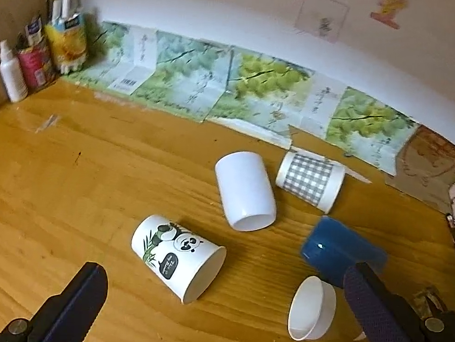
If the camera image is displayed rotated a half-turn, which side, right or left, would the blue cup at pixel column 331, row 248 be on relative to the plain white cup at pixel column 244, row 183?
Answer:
Left
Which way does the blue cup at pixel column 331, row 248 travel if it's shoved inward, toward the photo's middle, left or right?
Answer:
Left
